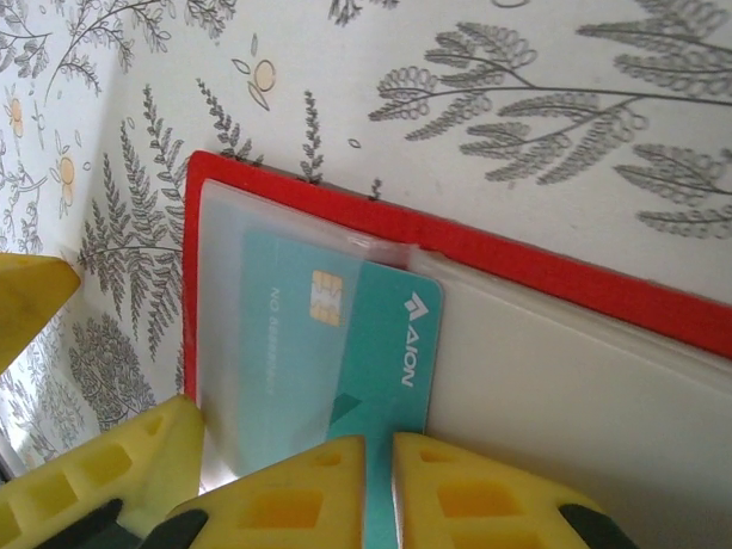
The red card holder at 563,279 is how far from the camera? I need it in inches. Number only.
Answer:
3.0
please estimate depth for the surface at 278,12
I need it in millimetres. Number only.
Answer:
109
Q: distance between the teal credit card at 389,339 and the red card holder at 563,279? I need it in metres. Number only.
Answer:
0.035
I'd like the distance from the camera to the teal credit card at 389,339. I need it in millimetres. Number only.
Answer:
93
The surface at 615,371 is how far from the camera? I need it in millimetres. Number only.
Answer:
70
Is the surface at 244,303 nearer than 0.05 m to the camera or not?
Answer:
nope
